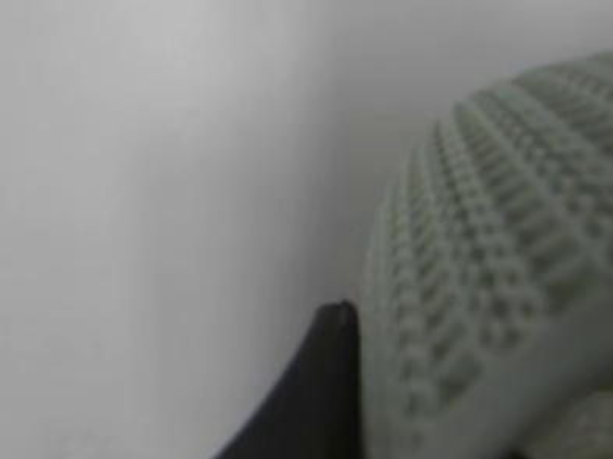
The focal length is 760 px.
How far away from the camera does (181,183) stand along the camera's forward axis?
0.23 metres

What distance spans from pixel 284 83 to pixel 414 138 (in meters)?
0.04

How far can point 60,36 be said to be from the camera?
22.0 centimetres

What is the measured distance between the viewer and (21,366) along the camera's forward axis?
10.02 inches

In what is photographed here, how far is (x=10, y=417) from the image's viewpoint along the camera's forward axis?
0.26m

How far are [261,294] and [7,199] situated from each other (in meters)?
0.08

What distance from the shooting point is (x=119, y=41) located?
0.721ft

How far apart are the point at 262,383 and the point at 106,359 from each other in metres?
0.05

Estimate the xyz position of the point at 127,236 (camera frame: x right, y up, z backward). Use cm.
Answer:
(-5.5, -0.2, -23.9)

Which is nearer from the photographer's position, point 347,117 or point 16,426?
point 347,117

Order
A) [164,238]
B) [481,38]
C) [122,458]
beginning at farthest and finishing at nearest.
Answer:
[122,458] > [164,238] > [481,38]

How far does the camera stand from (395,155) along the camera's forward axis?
0.23 m

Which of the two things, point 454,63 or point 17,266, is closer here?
point 454,63

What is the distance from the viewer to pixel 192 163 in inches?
9.08

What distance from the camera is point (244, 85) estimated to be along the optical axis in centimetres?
22.2

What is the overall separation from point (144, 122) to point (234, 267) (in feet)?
0.17

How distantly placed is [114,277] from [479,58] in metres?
0.13

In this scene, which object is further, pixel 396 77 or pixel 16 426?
pixel 16 426

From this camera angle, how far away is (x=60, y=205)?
23.7 cm

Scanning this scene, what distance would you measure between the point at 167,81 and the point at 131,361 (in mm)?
91

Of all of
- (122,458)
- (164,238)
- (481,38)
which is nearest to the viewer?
(481,38)

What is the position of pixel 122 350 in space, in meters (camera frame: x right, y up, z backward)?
(-0.058, -0.038, -0.252)

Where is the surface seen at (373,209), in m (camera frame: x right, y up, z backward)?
(0.020, 0.006, -0.233)
